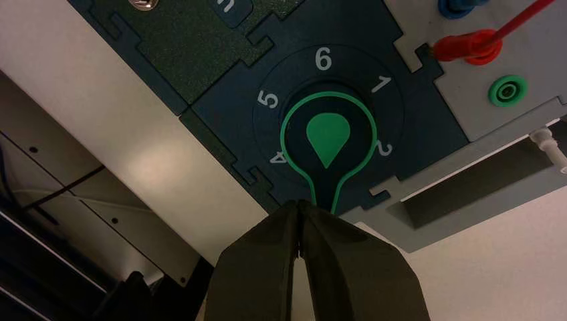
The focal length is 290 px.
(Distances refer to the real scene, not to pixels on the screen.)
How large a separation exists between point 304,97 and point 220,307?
0.084 meters

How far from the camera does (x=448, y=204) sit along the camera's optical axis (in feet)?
0.524

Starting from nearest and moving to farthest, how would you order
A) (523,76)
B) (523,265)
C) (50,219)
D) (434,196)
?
(523,76)
(434,196)
(523,265)
(50,219)

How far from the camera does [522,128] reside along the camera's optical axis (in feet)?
0.425

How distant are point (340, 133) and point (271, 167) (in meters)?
0.048

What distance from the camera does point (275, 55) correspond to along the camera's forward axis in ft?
0.427

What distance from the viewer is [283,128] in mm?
123

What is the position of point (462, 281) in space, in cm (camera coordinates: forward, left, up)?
(28.3, -18.2, -12.1)

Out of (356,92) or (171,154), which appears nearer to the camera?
(356,92)

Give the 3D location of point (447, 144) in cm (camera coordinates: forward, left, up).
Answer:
(13.8, -8.1, 0.8)

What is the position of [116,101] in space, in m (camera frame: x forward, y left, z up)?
(0.247, 0.145, 0.052)

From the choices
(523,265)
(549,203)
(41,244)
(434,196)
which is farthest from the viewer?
(41,244)

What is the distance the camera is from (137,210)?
1.529 feet

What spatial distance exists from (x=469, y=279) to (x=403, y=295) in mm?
278

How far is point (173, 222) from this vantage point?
300 mm

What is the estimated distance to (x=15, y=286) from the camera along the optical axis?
0.280 meters

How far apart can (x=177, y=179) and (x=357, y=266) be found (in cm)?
23.4

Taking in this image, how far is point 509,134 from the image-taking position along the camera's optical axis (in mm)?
131

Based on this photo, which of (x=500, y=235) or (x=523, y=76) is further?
(x=500, y=235)

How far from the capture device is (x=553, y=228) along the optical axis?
245 millimetres

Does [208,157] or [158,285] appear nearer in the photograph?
[208,157]

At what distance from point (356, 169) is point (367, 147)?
0.011 m
